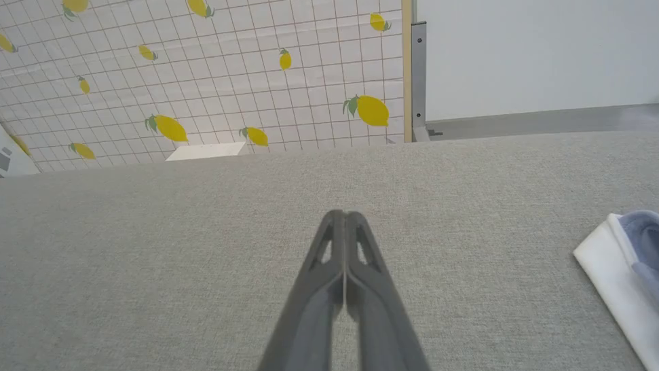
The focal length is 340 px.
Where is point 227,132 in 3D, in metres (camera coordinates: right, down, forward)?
(-0.297, -0.154, 0.980)

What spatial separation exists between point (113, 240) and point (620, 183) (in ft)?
1.516

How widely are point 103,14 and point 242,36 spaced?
1.174 ft

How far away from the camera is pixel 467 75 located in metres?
0.972

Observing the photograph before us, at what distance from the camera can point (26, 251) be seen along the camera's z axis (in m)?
0.318

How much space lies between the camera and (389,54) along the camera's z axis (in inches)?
31.59

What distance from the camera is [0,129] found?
1.068m

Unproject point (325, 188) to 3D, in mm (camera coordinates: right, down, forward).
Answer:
(-3, 4, 335)

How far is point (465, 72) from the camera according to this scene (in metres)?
0.970

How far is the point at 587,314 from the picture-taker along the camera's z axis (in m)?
0.189

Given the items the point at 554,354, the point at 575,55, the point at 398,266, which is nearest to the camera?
the point at 554,354

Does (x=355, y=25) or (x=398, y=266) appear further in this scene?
(x=355, y=25)

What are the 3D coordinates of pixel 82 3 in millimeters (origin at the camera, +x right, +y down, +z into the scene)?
(-612, -451, 816)

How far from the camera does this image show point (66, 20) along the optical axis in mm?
844

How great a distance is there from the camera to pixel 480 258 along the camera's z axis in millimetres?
231

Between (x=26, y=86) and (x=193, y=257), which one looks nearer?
(x=193, y=257)

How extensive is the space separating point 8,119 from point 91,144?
283mm

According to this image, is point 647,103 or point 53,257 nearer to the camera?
point 53,257

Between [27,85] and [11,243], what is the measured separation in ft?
3.008

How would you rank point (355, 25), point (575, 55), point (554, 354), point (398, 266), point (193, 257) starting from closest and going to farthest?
1. point (554, 354)
2. point (398, 266)
3. point (193, 257)
4. point (355, 25)
5. point (575, 55)

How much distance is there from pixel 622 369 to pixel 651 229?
0.095 metres

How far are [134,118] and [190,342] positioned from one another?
0.969 m

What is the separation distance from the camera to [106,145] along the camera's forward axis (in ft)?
3.472
